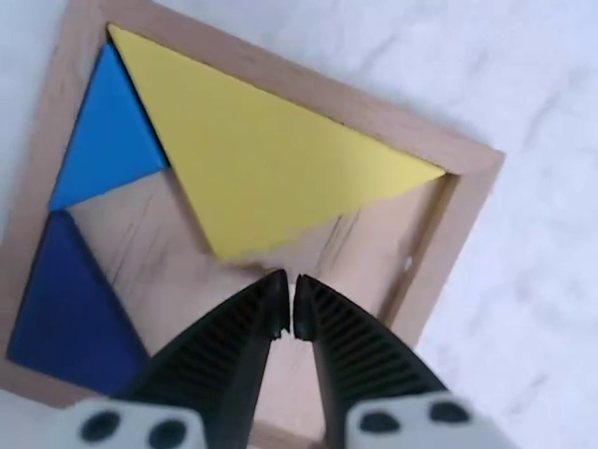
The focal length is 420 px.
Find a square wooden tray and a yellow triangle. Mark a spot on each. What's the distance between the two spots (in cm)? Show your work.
Square wooden tray: at (389, 254), depth: about 13.2 cm
Yellow triangle: at (266, 168), depth: about 12.2 cm
Gap across the image: about 4.5 cm
Depth gap = 13.2 - 12.2 = 1.0 cm
Total distance = sqrt(gap across the image^2 + depth gap^2) = sqrt(4.5^2 + 1.0^2) = 4.6 cm
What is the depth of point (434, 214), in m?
0.129
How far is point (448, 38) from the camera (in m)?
0.117
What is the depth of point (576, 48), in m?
0.119
